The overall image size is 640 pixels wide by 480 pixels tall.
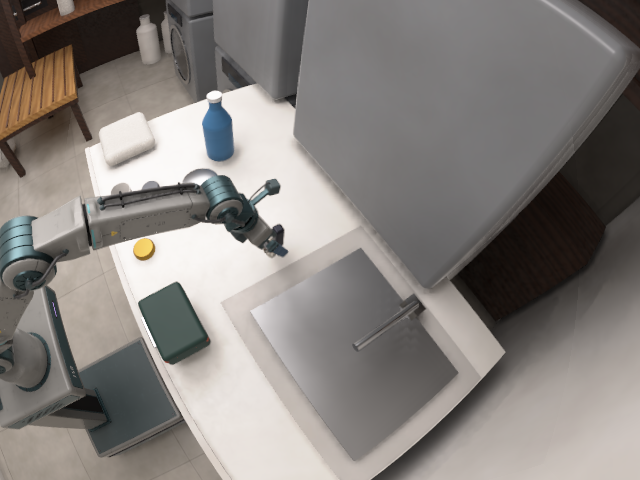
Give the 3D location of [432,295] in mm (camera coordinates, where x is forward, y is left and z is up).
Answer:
(1013, -362, -178)

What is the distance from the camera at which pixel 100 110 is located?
2449 millimetres

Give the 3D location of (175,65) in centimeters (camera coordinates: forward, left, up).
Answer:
(264.6, 137.7, 166.3)

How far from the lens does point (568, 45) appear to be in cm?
34.4

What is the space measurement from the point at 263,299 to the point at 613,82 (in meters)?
0.953

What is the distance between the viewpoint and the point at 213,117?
1.014 m

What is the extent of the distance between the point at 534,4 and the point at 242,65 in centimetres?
141.8

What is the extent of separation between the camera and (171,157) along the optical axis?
45.61 inches

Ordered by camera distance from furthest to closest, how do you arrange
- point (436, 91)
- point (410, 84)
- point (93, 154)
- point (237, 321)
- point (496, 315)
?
point (496, 315) > point (93, 154) > point (237, 321) > point (410, 84) > point (436, 91)

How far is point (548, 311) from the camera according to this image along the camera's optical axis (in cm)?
121.7

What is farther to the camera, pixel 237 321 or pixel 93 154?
pixel 93 154

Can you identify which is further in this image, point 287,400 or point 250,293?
point 250,293

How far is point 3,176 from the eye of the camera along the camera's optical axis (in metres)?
1.946

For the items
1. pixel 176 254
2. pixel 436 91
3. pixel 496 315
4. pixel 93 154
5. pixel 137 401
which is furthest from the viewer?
pixel 496 315

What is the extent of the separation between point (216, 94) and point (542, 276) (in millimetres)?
1718

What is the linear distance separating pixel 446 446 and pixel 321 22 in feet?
4.210

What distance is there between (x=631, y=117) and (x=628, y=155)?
0.688ft

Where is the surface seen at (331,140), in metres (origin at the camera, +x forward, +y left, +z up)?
(1.037, -0.037, 0.321)

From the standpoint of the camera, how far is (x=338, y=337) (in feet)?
2.921

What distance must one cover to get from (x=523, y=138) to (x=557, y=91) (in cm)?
11.6

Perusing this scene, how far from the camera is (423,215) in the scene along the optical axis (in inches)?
32.93

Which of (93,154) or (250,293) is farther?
(93,154)

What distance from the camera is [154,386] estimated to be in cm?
125.7
